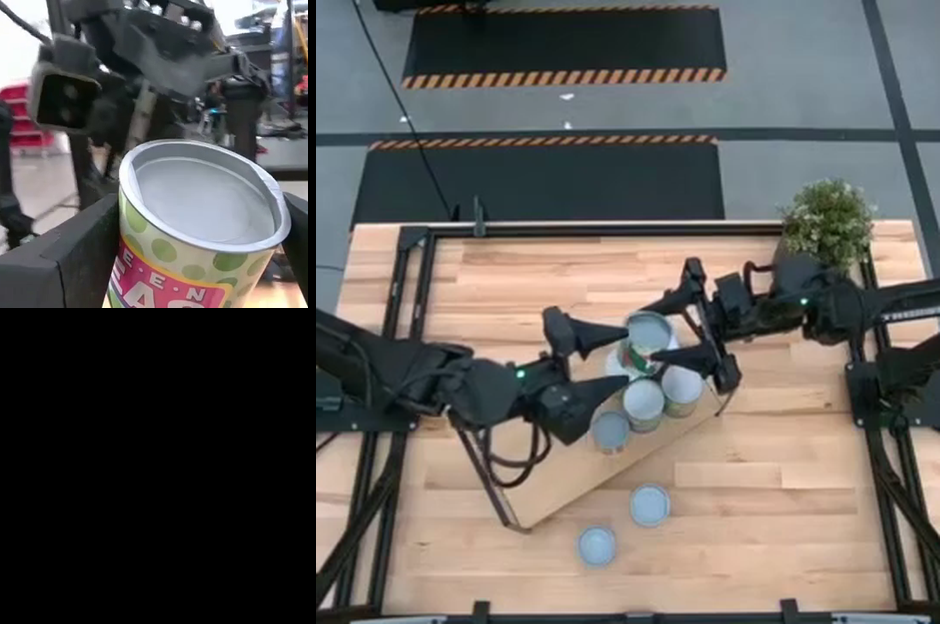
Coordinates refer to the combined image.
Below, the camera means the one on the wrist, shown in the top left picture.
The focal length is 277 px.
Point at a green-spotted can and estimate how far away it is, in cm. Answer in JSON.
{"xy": [198, 226], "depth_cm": 10.8}
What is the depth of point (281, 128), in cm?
130.4
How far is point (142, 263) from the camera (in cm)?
9.6
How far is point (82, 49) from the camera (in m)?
0.20
